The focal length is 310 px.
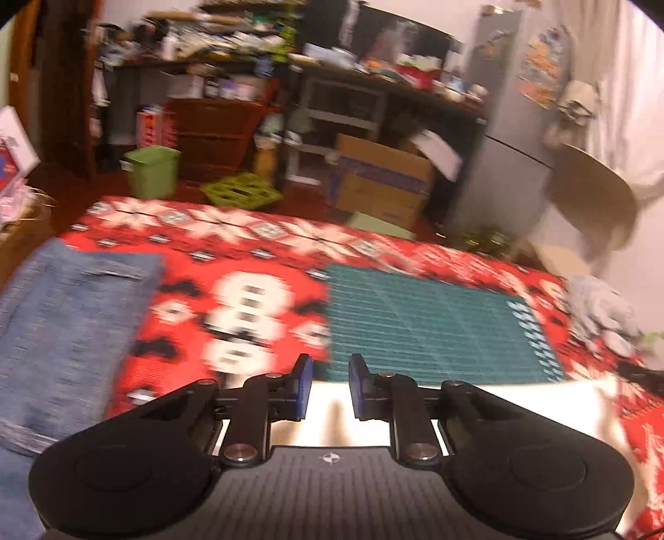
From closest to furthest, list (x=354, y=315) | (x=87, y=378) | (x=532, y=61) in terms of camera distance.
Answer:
(x=87, y=378) < (x=354, y=315) < (x=532, y=61)

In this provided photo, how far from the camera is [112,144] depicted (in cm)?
161.1

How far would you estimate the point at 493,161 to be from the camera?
1.33 meters

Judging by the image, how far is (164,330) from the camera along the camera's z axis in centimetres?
23.4

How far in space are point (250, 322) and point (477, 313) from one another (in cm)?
26.3

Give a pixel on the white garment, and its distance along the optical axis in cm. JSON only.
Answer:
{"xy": [564, 403], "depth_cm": 23.6}

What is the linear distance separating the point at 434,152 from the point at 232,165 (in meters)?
1.04

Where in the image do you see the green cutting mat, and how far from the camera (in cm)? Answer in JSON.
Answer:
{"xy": [428, 328], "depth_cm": 31.0}

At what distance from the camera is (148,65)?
114.2cm

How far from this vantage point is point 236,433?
0.07 m

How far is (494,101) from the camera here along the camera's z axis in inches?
45.81

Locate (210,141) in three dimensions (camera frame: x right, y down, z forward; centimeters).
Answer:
(-63.7, -77.3, 139.6)

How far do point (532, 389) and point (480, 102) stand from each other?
1.55 meters

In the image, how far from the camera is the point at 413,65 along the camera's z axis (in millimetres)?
1175

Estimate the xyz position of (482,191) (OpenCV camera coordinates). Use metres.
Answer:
(0.797, -0.522, 1.444)

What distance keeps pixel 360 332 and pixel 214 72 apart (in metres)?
1.61

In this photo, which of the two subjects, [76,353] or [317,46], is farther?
[317,46]

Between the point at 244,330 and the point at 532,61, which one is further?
the point at 532,61

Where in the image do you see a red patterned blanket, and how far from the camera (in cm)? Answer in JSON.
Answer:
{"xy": [257, 299], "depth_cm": 28.9}

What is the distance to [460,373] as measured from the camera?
10.65 inches
